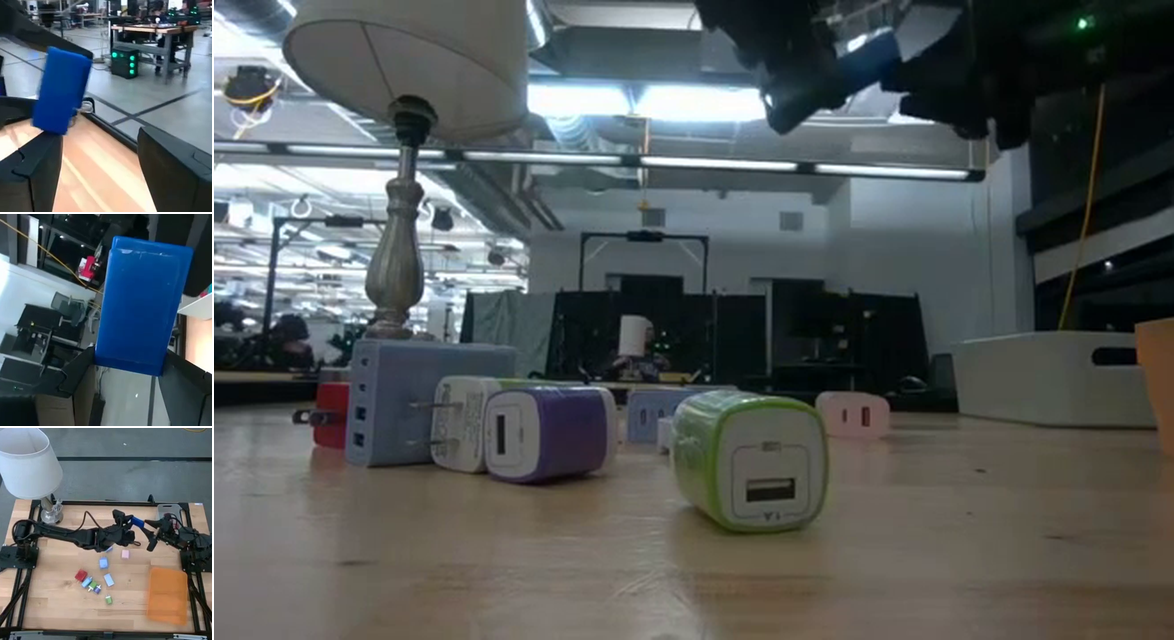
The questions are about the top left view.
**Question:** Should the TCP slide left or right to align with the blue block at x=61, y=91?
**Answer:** Left

